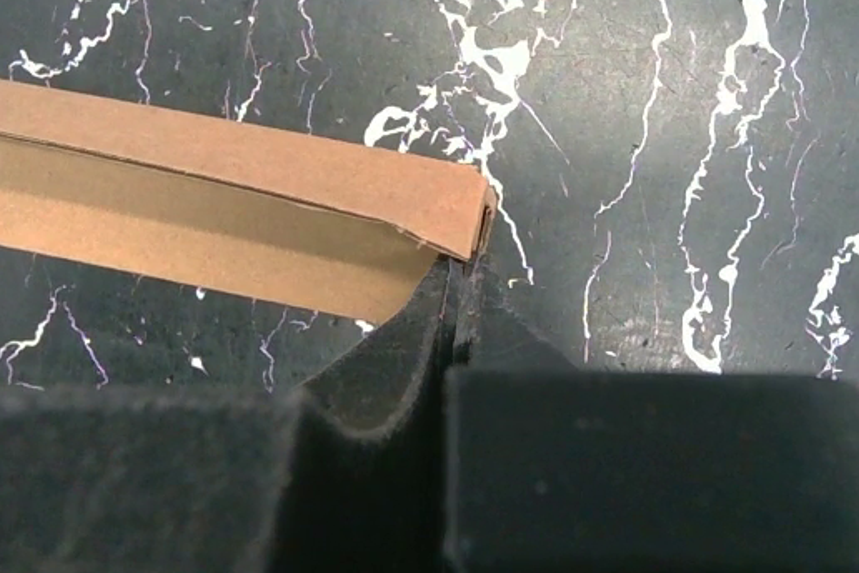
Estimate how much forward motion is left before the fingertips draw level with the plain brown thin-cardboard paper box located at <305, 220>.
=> I'd say 1.1 centimetres.
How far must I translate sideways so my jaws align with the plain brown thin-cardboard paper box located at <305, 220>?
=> Around 3.4 centimetres to the left.
